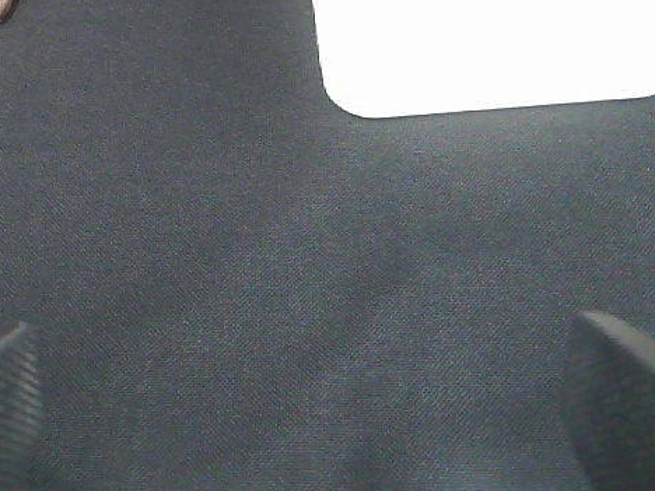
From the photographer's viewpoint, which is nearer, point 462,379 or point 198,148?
point 462,379

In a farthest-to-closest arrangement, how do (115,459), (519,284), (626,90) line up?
(626,90), (519,284), (115,459)

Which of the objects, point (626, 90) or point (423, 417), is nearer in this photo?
point (423, 417)

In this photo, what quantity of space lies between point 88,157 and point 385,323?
202 millimetres

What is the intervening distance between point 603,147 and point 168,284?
0.26 metres

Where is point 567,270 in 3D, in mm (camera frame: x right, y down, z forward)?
(126, 13, 377)

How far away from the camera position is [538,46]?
14.97 inches

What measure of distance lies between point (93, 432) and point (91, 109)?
201 millimetres

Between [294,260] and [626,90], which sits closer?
[294,260]

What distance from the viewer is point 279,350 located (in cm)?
35.4

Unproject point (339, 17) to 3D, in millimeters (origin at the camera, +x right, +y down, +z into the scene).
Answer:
(6, -117, 353)

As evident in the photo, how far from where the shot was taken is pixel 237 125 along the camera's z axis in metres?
0.42

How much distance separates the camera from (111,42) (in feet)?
1.51

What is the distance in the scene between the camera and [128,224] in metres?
0.39

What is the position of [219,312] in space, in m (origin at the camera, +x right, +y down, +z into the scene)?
(-0.056, 0.035, 0.364)

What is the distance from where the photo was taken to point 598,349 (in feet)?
0.35

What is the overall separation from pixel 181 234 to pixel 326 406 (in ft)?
0.41

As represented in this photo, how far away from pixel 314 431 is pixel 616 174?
22.5 cm

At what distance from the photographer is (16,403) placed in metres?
0.10

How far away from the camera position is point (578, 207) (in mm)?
397

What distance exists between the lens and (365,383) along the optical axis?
0.35m

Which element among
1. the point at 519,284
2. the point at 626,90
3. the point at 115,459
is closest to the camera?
the point at 115,459

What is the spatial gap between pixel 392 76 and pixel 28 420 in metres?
0.32
